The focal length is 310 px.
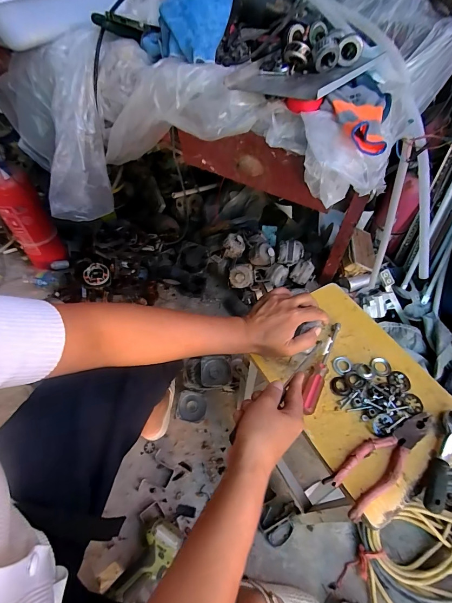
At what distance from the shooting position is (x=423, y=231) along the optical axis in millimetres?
656

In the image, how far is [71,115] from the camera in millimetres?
617

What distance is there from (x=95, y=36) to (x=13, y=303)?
588mm

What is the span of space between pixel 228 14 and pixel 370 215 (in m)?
0.818

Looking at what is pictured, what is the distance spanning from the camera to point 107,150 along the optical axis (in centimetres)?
65.0

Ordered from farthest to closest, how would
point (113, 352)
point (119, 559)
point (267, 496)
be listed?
point (267, 496), point (119, 559), point (113, 352)

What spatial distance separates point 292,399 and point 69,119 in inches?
26.34

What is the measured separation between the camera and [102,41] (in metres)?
0.578

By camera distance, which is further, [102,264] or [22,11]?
[102,264]

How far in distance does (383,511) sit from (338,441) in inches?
3.60

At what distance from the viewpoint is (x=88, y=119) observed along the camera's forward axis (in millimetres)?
607

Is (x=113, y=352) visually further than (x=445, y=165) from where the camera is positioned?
No

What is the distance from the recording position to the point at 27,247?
1.054 meters

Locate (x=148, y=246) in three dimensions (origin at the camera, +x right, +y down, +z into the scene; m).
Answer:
(-0.274, -0.196, 1.086)

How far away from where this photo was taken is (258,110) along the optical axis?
484 mm

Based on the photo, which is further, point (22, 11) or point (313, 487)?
point (313, 487)

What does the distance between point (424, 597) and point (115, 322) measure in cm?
87.5

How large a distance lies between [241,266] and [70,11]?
2.405 feet

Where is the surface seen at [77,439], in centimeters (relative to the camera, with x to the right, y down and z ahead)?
(-20.6, 19.1, 42.7)

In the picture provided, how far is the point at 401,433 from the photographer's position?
44.0 centimetres

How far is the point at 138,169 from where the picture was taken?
135.2 cm

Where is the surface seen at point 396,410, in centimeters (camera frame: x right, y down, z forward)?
(25.5, 16.3, 46.1)

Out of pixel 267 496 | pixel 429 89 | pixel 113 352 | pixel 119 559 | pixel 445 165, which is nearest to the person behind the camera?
pixel 113 352
